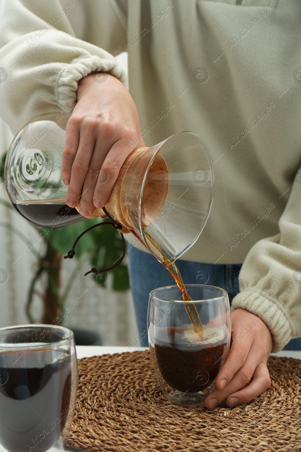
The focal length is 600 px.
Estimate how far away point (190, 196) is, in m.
0.595
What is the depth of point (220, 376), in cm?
58.2
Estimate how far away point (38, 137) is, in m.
0.578
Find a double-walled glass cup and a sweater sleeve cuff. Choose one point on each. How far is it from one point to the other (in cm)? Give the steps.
Double-walled glass cup: at (184, 345), depth ~ 56.1 cm
Sweater sleeve cuff: at (81, 72), depth ~ 61.4 cm
Gap across the image ~ 28.6 cm
Depth gap = 61.4 - 56.1 = 5.3 cm
Distance = sqrt(gap across the image**2 + depth gap**2) = sqrt(28.6**2 + 5.3**2) = 29.1 cm
